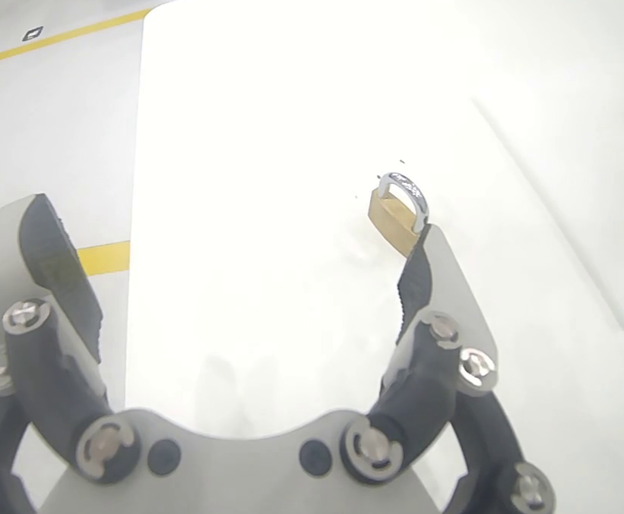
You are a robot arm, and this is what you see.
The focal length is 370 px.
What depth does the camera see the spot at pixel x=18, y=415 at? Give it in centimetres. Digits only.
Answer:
7.3
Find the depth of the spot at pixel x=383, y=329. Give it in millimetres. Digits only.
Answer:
237
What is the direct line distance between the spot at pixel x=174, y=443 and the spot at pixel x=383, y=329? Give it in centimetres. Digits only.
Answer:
18.4
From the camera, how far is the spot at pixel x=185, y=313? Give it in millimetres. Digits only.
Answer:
245
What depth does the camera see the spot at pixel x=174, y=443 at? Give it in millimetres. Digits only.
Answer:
66
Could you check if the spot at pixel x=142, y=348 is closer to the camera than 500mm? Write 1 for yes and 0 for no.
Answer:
1
